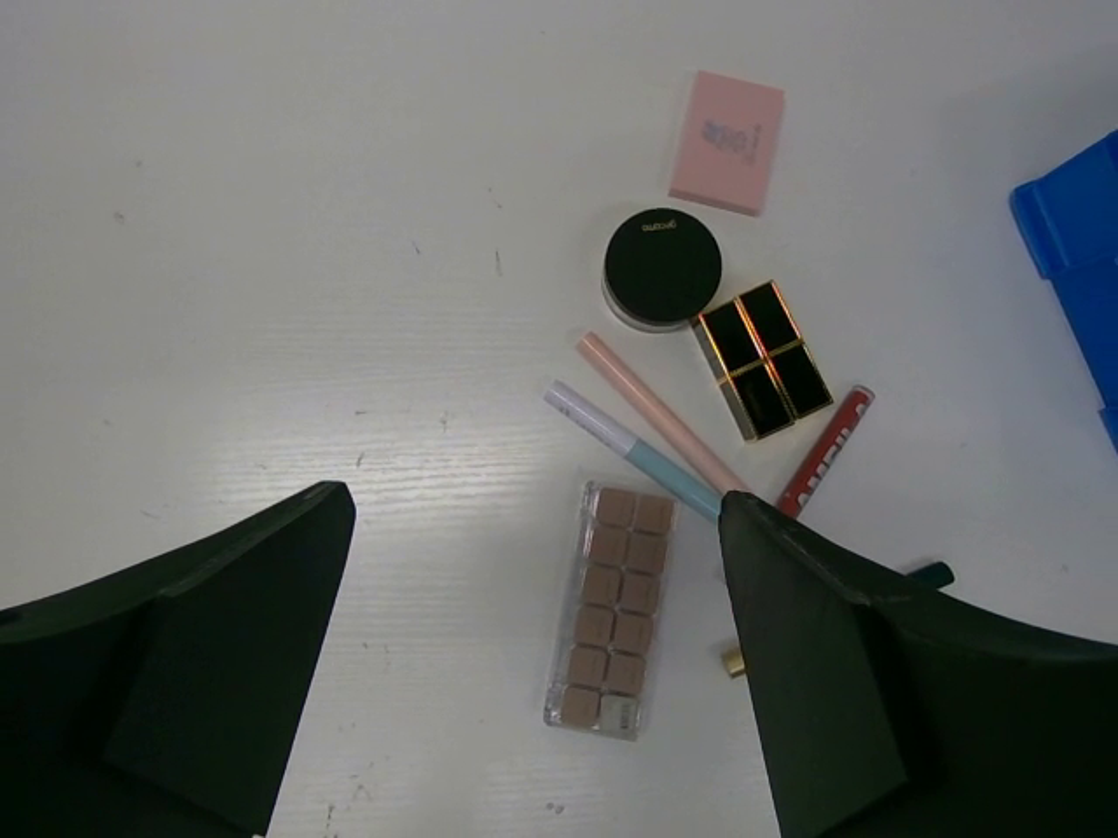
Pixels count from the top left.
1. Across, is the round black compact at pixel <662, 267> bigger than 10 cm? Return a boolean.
false
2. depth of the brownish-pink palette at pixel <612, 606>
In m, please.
about 0.358 m
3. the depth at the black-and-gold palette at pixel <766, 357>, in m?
about 0.363 m
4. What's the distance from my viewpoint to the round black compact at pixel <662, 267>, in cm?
about 36.0 cm
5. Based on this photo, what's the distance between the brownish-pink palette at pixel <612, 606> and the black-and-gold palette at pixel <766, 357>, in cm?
about 15.4 cm
